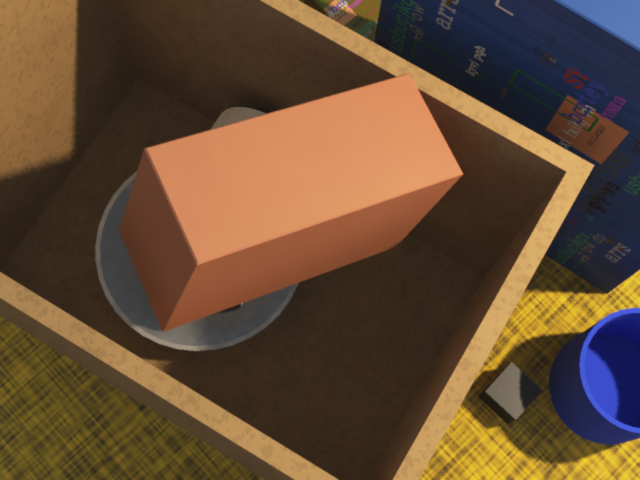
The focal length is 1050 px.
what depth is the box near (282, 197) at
46.4 cm.

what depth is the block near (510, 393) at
66.6 cm.

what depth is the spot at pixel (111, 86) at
70.5 cm.

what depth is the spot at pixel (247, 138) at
47.0 cm.

